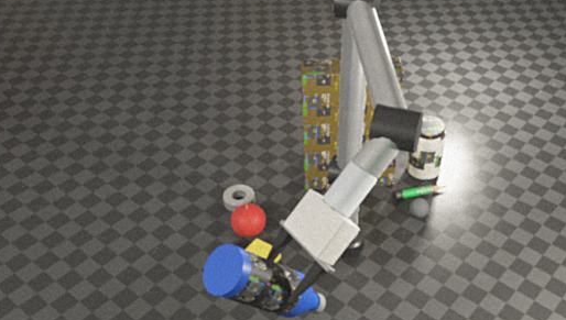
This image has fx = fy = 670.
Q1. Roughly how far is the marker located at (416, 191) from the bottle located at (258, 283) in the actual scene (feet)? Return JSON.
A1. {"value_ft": 2}

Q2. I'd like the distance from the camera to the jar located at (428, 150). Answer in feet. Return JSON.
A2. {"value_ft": 5}

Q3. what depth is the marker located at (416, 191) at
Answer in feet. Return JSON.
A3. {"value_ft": 5}

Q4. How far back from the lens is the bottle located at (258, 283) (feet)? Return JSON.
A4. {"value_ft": 3}

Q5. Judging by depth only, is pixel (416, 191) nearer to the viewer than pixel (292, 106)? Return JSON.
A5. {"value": true}

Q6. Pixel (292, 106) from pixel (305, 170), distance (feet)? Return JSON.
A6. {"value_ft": 1}

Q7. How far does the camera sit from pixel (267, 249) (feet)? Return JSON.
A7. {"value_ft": 4}

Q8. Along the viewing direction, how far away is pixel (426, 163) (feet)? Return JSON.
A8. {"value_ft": 5}

